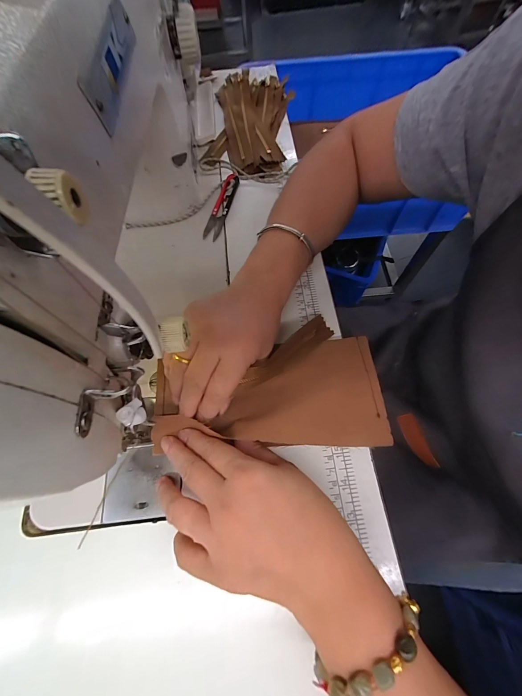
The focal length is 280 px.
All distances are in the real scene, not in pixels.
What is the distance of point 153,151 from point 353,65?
2.111 ft

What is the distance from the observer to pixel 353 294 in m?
0.82

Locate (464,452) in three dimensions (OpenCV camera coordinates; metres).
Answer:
(0.203, 0.104, 0.281)

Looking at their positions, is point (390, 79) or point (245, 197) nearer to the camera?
point (245, 197)

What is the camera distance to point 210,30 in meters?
1.93

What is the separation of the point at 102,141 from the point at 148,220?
0.23 metres

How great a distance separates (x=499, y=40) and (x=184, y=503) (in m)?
0.39

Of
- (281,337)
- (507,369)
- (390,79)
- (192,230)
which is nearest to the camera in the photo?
(507,369)

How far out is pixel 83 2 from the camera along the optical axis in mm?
138

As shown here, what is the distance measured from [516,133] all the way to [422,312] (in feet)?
0.87

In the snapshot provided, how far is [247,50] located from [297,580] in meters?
2.74

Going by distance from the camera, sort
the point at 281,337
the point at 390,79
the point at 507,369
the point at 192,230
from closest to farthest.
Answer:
the point at 507,369 → the point at 281,337 → the point at 192,230 → the point at 390,79

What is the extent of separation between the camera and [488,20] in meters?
1.69

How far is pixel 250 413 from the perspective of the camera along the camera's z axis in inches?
10.09

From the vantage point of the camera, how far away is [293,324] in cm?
30.1

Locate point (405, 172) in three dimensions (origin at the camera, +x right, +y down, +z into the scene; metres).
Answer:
(0.142, -0.173, 0.278)

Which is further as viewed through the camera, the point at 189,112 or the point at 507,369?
the point at 189,112

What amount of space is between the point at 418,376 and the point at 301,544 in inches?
11.95

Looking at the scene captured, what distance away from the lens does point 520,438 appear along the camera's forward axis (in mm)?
206

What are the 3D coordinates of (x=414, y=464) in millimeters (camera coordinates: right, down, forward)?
(185, 141, 341)

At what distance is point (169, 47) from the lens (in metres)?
0.28

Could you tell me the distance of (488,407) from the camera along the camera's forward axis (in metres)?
0.23

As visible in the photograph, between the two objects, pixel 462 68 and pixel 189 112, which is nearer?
pixel 462 68
